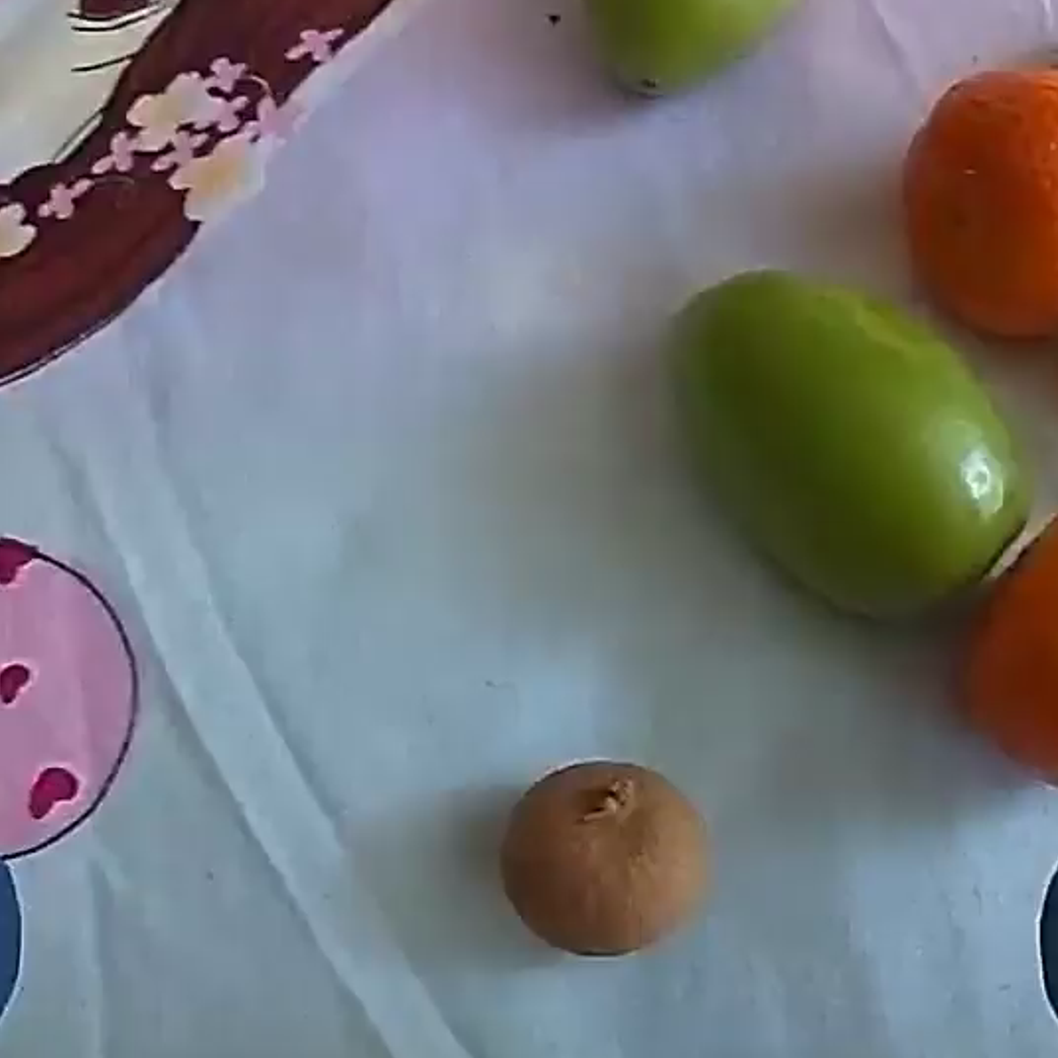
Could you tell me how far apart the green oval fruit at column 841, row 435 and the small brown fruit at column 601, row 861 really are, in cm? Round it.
about 6 cm
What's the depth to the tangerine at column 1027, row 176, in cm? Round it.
about 15 cm
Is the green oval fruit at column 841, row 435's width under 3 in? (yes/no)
yes
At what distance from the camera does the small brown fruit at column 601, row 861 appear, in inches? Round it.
about 6 in
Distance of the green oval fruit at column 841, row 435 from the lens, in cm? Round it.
about 15 cm
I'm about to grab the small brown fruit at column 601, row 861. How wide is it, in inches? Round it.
about 1 in
